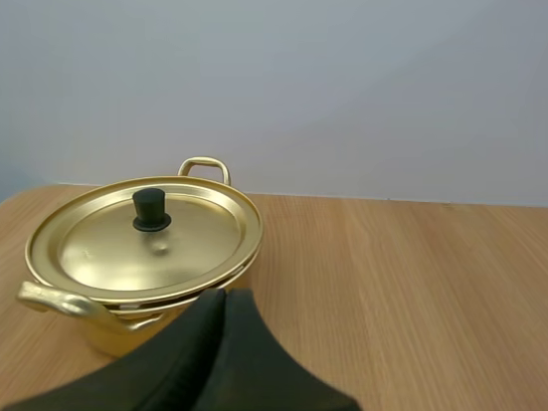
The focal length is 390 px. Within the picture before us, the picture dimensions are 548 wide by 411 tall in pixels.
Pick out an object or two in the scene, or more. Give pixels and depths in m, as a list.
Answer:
- gold pot (108, 330): 0.217 m

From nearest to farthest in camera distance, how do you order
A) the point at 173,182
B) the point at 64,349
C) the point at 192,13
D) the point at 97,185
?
1. the point at 64,349
2. the point at 173,182
3. the point at 192,13
4. the point at 97,185

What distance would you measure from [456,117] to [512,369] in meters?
0.281

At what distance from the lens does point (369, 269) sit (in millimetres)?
372

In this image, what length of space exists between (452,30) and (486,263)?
241 mm

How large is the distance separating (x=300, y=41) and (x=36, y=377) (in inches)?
14.90

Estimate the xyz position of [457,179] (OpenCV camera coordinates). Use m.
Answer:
(0.230, -0.032, 0.485)

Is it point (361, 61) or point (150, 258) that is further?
point (361, 61)

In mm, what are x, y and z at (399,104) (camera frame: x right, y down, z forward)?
(143, -114, 441)

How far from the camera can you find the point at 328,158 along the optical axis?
0.479 meters

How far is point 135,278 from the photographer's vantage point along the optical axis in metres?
0.235

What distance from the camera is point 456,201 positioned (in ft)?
1.642

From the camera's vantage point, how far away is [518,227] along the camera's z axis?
44.9 cm

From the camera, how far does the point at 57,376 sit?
25.5 cm

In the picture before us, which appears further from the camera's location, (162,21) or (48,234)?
(162,21)

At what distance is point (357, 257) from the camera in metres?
0.388

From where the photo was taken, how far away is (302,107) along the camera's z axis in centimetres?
44.8

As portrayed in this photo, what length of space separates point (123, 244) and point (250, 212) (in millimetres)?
96
